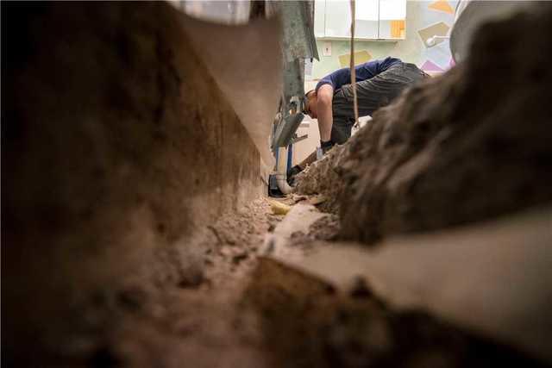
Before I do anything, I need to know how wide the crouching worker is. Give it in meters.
Something like 0.39 m.

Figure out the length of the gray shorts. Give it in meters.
Around 0.70 m, longest side.

